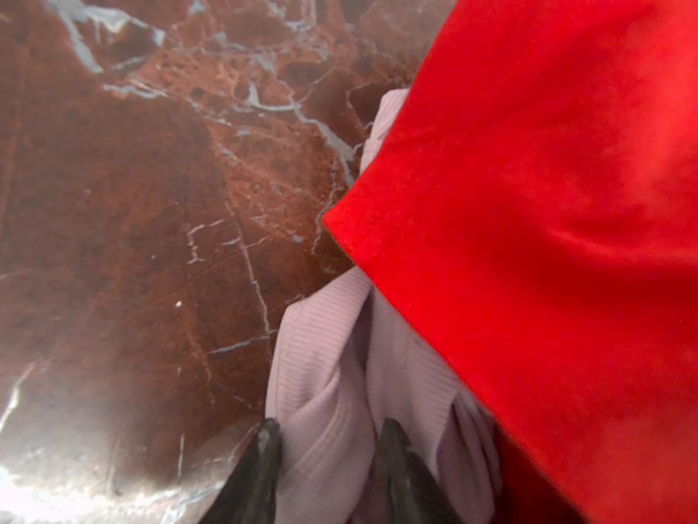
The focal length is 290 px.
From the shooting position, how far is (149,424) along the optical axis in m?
0.088

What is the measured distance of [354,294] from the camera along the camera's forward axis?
0.335 ft

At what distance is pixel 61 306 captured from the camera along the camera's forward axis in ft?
0.250

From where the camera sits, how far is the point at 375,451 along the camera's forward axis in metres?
0.099

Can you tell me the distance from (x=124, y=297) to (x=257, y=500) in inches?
2.54

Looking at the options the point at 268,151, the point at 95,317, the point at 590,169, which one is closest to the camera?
the point at 590,169

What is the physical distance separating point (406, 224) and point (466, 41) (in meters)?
0.043

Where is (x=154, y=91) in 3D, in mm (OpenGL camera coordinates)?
(-59, 49, -85)

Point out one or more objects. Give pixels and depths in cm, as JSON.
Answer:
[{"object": "red cloth", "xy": [554, 227], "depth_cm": 6.0}]

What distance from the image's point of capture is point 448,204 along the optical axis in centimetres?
7.8

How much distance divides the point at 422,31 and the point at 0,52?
145mm

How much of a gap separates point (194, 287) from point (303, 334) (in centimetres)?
3.9

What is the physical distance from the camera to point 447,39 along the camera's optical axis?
7.5 centimetres

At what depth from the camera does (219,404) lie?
9.8 cm

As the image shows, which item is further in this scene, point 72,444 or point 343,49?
point 343,49

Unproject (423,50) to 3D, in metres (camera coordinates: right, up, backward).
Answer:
(0.033, 0.088, -0.135)

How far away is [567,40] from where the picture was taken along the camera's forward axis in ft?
0.211

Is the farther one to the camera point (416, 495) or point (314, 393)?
point (314, 393)
